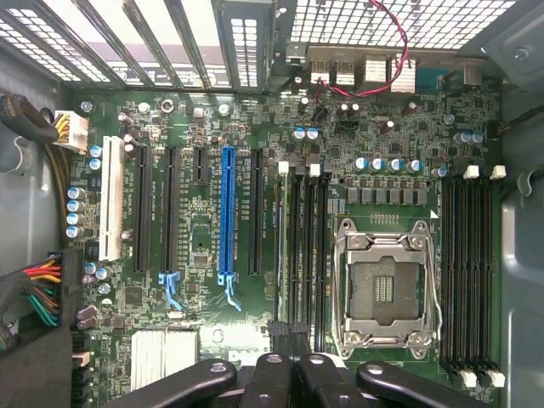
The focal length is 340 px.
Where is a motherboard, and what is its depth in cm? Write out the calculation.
Position in the image: (236, 212)
Endpoints: (83, 248), (497, 245)
Apparent size = √((497 - 83)² + (248 - 245)²) = 414 px
True size ≈ 30.7 cm
Distance = focal length × true size / apparent size = 340 × 30.7 / 414 = 25.2 cm
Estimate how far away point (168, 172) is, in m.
0.237
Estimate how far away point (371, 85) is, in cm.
23.2
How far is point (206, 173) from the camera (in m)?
0.240
